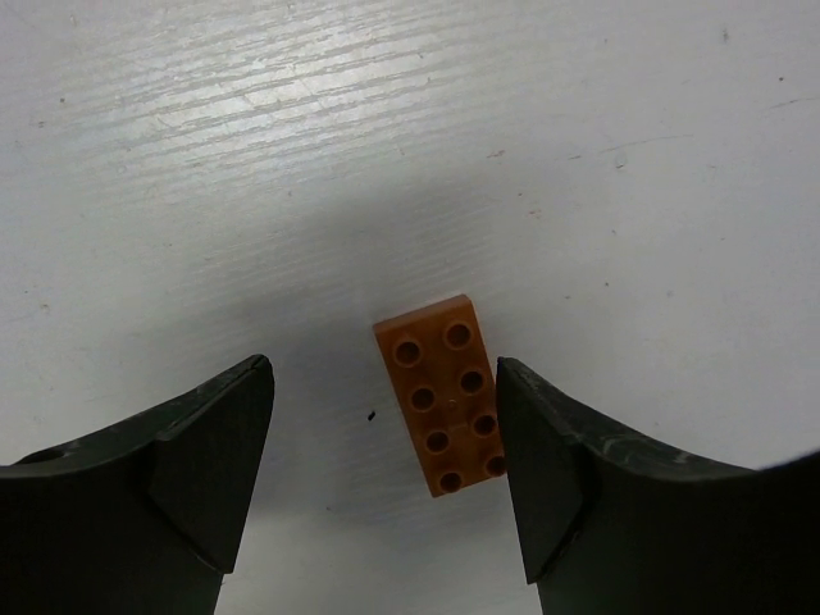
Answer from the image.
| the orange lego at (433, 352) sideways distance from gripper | Right: 16 millimetres. |
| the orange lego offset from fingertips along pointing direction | 8 millimetres. |
